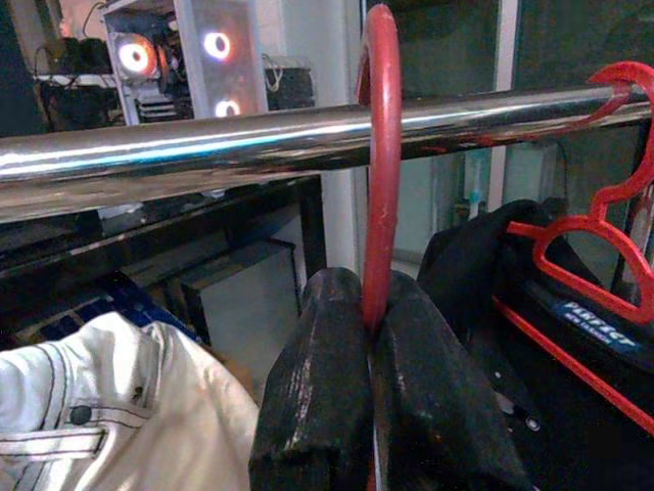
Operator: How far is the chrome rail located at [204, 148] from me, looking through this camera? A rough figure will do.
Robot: 12 cm
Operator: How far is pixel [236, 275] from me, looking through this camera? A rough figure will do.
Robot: 113 cm
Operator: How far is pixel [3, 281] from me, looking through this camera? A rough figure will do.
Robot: 62 cm
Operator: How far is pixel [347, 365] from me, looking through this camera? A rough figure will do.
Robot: 6 cm
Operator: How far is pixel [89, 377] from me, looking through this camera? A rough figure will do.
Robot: 23 cm
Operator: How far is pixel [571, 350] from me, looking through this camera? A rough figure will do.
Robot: 23 cm
